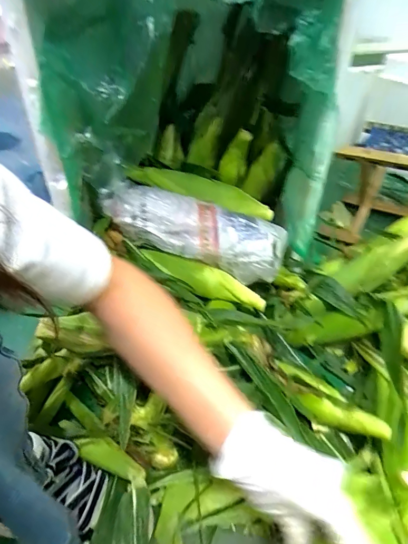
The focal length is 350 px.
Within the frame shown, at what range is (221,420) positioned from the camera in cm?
31.9

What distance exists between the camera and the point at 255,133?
65.0cm

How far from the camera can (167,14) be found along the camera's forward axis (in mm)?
437

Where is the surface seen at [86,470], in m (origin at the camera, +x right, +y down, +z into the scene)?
(-0.149, 0.252, 0.442)

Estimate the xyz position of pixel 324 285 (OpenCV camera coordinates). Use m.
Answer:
(0.216, 0.024, 0.627)

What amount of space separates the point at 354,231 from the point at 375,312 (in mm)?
405

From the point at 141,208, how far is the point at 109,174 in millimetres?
83

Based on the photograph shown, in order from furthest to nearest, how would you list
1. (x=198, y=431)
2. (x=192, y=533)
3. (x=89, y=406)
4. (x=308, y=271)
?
(x=308, y=271) > (x=89, y=406) > (x=192, y=533) > (x=198, y=431)

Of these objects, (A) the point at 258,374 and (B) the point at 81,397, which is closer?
(A) the point at 258,374

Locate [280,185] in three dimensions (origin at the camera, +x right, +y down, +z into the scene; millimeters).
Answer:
(152, -171, 693)

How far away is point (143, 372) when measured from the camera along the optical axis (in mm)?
346

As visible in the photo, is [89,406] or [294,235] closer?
[89,406]

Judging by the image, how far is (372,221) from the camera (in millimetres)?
1005

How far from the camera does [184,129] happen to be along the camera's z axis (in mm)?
690

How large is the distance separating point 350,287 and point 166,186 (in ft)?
1.27

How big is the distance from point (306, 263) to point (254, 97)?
32.1 cm

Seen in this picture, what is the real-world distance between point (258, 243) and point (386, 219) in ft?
1.98

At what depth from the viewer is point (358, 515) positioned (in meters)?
0.28

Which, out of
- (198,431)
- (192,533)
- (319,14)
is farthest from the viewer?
(319,14)

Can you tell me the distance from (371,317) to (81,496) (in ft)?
1.64

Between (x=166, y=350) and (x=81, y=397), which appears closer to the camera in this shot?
(x=166, y=350)

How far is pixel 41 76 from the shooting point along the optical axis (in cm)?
45.7

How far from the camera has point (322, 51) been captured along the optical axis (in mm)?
465
